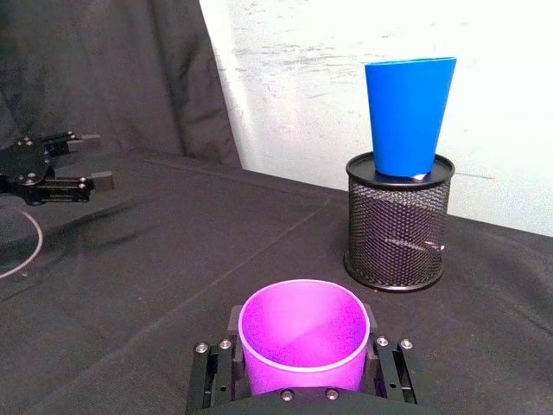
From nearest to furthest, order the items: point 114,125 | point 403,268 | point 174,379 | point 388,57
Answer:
point 174,379 < point 403,268 < point 388,57 < point 114,125

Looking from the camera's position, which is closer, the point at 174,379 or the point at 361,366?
the point at 361,366

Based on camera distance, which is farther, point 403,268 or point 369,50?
point 369,50

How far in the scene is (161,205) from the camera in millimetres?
501

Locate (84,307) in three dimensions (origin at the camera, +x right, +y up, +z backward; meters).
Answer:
(-0.171, -0.089, -0.302)

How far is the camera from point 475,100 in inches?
22.23

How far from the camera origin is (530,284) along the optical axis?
0.275m

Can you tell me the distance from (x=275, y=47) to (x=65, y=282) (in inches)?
27.10

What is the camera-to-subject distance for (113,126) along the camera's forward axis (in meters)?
0.811

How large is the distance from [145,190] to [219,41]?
561 mm

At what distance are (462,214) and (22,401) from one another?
2.275ft

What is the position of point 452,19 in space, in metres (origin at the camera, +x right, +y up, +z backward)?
(0.285, 0.305, -0.544)

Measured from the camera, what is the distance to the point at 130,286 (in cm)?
32.6

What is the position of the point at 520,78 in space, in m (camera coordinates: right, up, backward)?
(0.373, 0.198, -0.513)

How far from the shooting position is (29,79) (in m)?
0.698

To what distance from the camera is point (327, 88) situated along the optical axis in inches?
29.71

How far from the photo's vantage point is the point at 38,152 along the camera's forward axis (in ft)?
1.121

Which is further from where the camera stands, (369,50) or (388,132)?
(369,50)

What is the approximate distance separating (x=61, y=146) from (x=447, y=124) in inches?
23.67

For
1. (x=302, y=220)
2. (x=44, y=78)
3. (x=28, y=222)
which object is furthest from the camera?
(x=44, y=78)

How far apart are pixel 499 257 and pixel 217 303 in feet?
0.853

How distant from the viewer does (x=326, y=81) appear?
2.459ft

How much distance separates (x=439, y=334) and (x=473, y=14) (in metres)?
0.519
